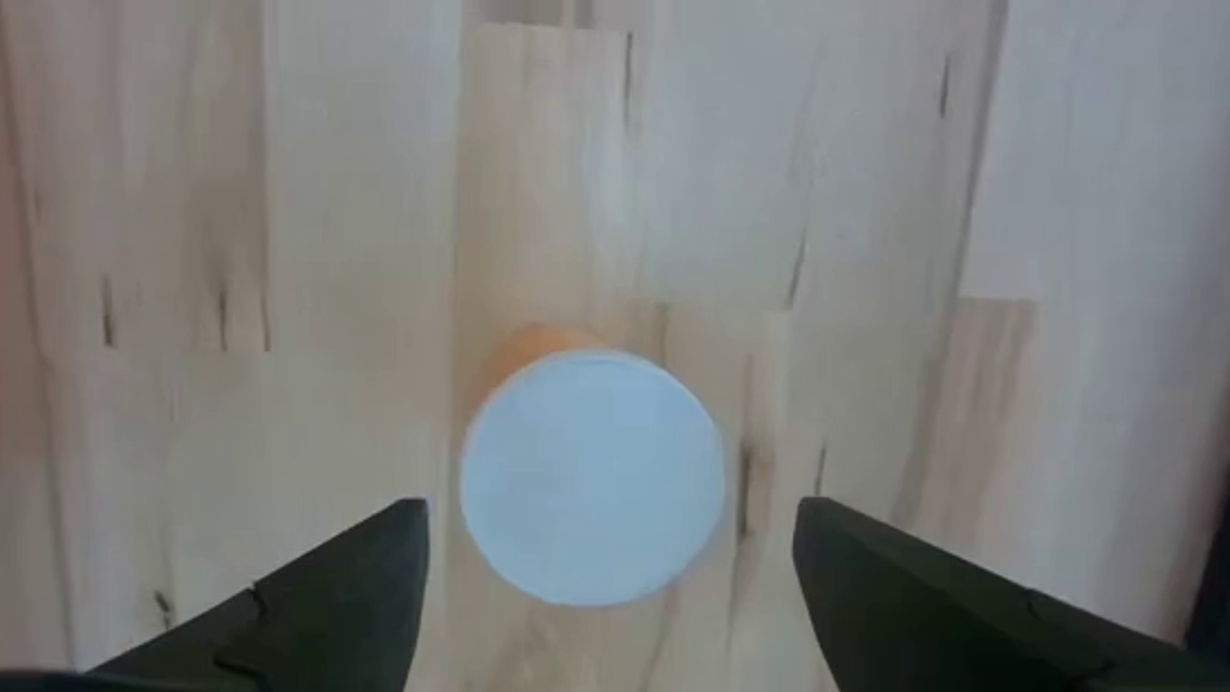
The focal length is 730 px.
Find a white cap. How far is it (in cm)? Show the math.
Pixel: (594, 462)
Edges: (460, 478), (724, 478)
Size in pixels = 724 - 460 = 264 px
True size: about 4.4 cm
Distance from the camera = focal length * true size / size in pixels = 730 * 4.4 / 264 = 12.2 cm
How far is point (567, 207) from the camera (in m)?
0.175
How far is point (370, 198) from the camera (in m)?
0.170
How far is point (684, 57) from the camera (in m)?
0.170
